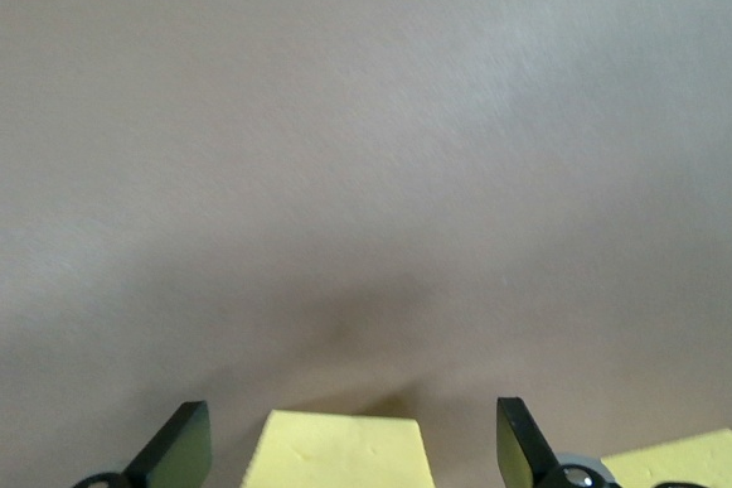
From the fingertips, how would one move along the gripper's axes to arrive at the yellow block @ (325, 473)? Reply in plain English.
Answer:
The yellow block @ (325, 473) is 10mm left, 22mm down and 2mm back.
